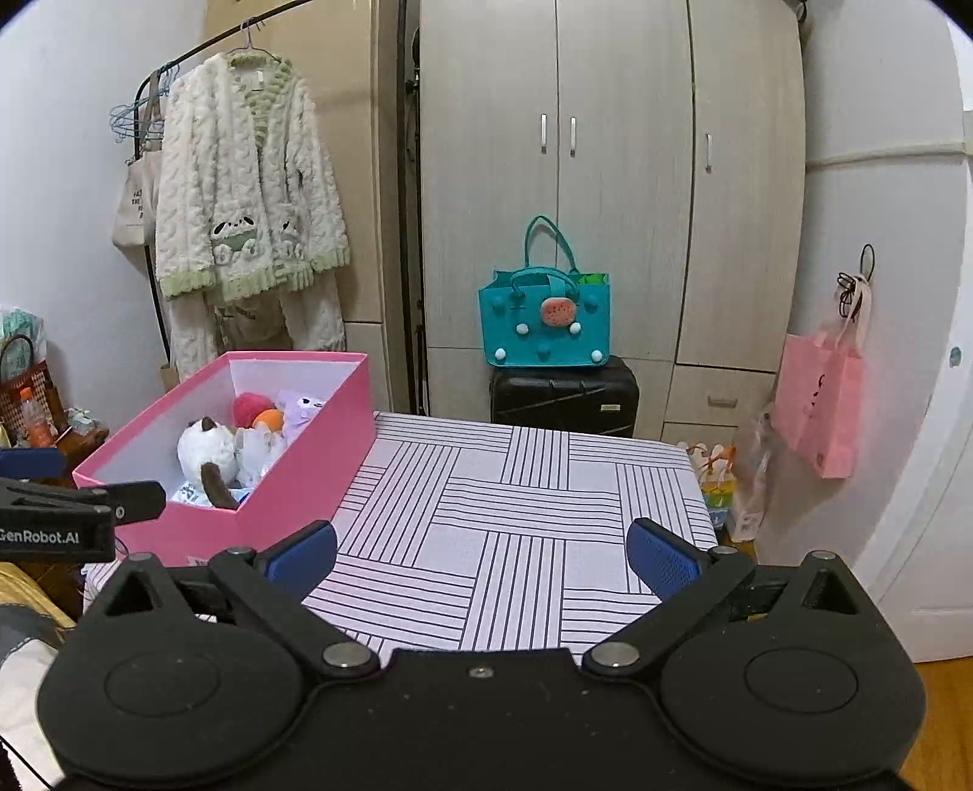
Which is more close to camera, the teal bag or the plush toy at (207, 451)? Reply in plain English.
Going with the plush toy.
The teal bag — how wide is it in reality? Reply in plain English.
Something like 283 mm.
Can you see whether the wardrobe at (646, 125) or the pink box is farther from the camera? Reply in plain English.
Farther: the wardrobe
